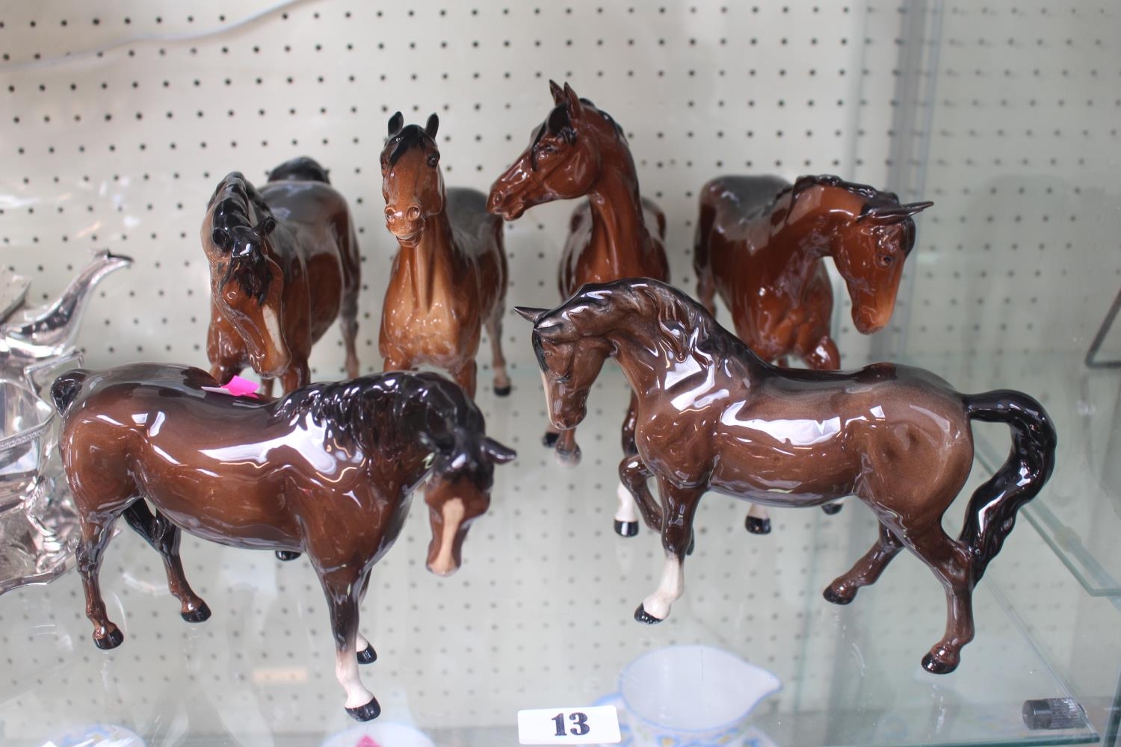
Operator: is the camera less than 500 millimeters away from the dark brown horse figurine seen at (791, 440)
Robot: No
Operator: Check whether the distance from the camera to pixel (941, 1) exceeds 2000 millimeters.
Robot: No
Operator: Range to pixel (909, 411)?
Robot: 641 millimeters
